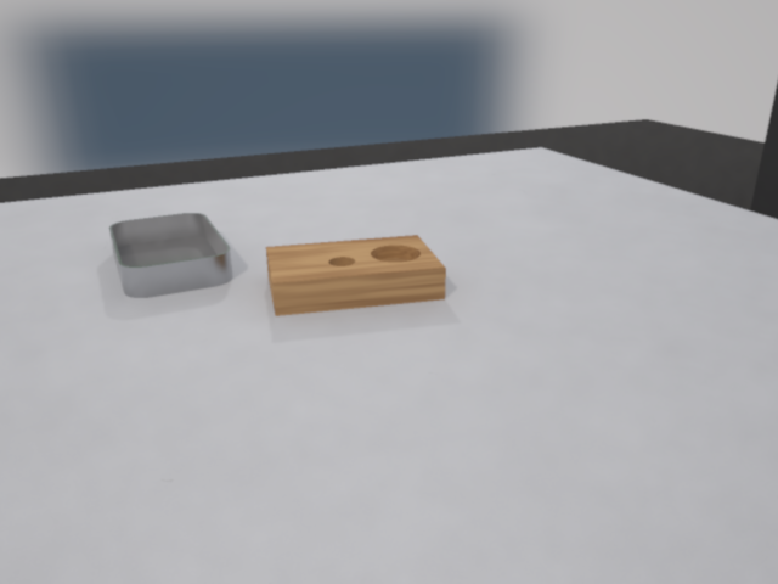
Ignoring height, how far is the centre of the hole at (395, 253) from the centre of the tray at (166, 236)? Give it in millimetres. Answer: 141 mm.
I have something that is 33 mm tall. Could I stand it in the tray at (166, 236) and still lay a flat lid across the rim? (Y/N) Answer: N.
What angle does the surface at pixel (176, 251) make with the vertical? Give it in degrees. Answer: 90 degrees.
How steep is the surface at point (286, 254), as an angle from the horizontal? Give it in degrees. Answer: 0 degrees.
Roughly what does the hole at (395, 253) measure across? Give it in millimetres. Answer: 28 mm.
